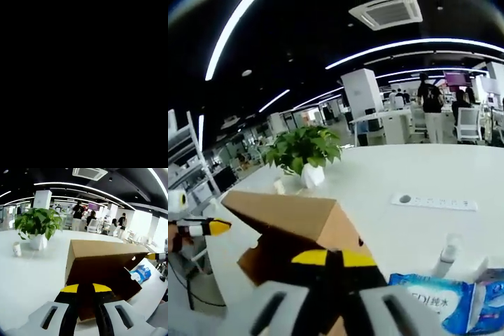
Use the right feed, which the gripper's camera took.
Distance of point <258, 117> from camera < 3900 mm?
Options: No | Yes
No
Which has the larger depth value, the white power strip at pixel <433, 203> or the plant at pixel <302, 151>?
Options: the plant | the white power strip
the plant
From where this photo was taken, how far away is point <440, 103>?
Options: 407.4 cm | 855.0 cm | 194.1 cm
194.1 cm
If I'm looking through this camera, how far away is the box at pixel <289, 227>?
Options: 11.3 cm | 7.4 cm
11.3 cm
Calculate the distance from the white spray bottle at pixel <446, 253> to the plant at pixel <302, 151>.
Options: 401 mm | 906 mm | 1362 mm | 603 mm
603 mm
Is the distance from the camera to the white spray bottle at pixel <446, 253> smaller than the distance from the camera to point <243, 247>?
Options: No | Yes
Yes
